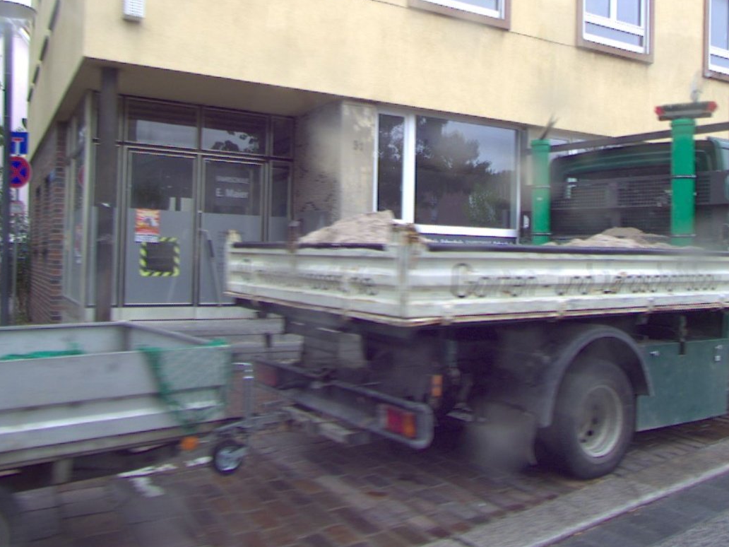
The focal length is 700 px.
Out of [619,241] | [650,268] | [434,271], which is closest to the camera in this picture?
[434,271]

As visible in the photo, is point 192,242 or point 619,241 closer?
point 619,241

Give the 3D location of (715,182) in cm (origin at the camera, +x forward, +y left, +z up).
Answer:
(531, -269, 67)

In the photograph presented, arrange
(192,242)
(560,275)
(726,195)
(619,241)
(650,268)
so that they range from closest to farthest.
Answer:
(560,275), (650,268), (619,241), (726,195), (192,242)

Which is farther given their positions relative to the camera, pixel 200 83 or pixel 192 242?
pixel 192 242

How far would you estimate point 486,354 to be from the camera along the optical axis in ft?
14.9

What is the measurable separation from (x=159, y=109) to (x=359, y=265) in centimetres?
757

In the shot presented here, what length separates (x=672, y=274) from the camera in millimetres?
4733

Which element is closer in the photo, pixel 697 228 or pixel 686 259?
pixel 686 259

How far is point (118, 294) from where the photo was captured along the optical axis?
359 inches

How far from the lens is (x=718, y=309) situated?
5.29m

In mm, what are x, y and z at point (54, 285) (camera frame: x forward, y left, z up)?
(10970, 4887, -174)

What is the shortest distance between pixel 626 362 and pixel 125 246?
6.64 m

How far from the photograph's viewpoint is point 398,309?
346 centimetres

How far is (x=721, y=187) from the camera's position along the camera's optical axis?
5.35 m

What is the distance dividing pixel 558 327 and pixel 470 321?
3.11 ft

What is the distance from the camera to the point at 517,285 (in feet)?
12.9

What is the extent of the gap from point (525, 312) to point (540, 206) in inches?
113

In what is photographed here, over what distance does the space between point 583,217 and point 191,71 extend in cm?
460

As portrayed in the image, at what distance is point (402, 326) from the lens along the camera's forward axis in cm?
348

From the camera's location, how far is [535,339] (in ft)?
14.2

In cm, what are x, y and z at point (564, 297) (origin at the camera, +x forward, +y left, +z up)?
(417, -119, -14)

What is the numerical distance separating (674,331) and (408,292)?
2.53 m
